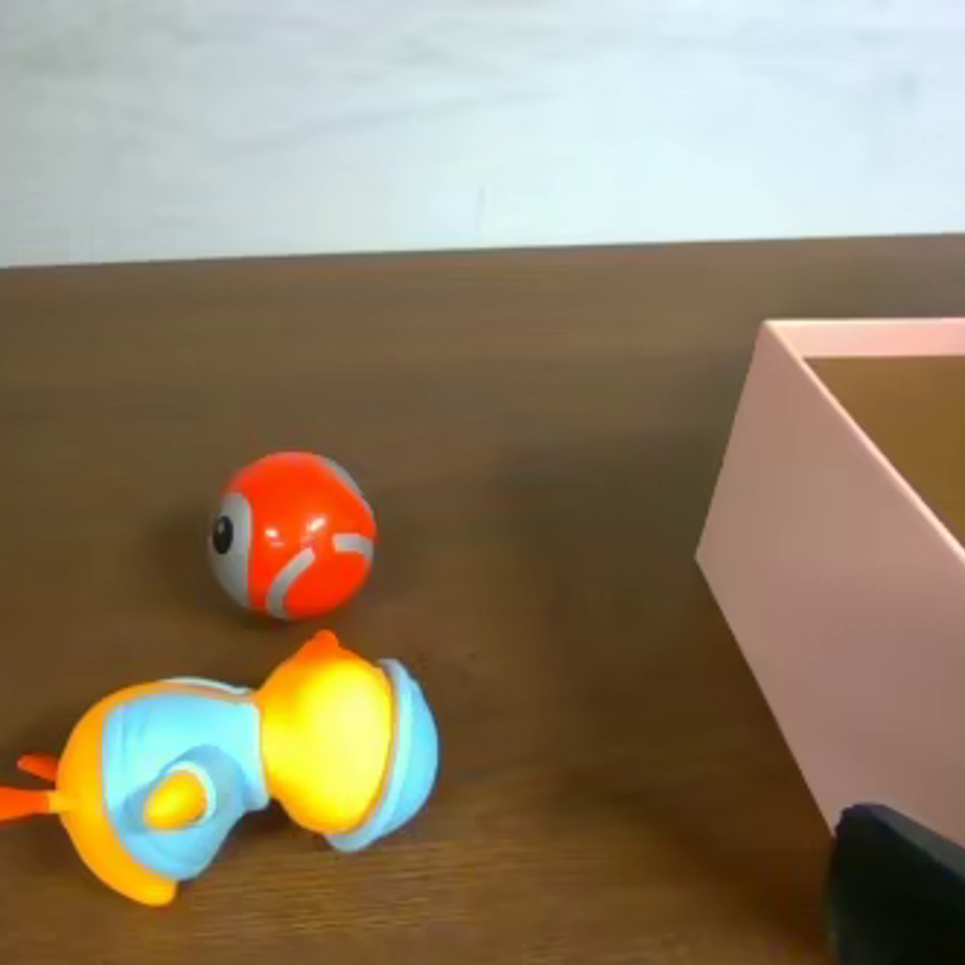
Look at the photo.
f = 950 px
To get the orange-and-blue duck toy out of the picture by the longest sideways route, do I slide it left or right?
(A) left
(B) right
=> B
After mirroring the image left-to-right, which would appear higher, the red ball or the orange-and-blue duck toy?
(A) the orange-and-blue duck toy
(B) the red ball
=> B
